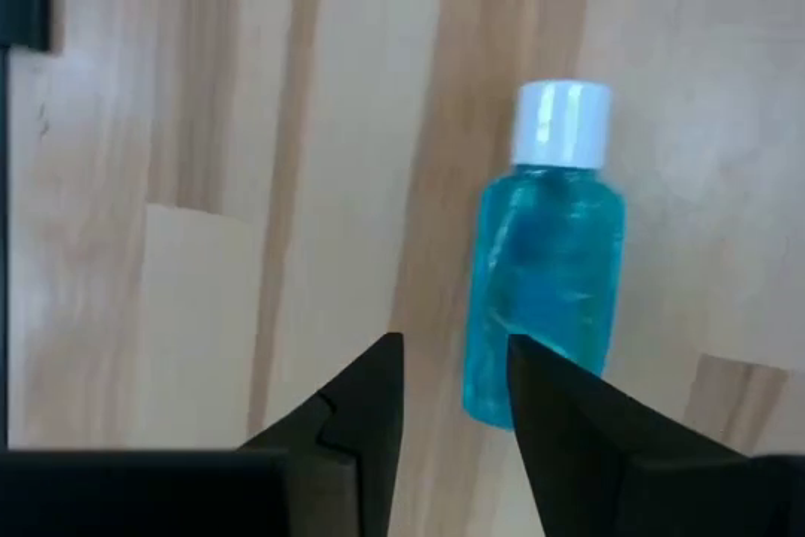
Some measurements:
Can you confirm the jaws are lined up with the small blue bottle seen at (547, 272) to within 0.01 m? no
What distance along the pointing axis separates the jaws from the small blue bottle seen at (547, 272)? Looks like 0.017 m.
